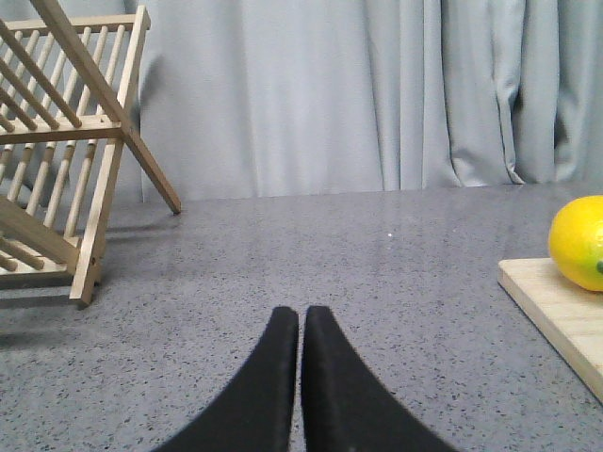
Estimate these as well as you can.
Input: Is the lemon less than 50 centimetres from the gripper's fingertips?
Output: Yep.
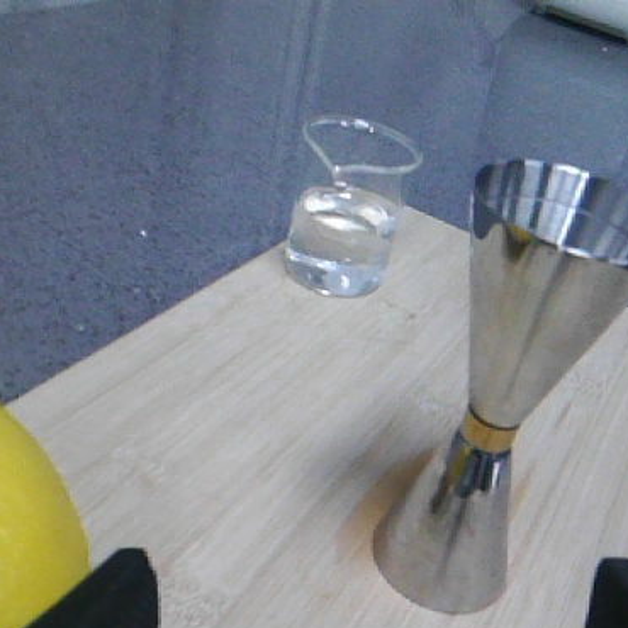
Input: Is the jigger less than 20 centimetres from the gripper's fingertips?
Output: Yep.
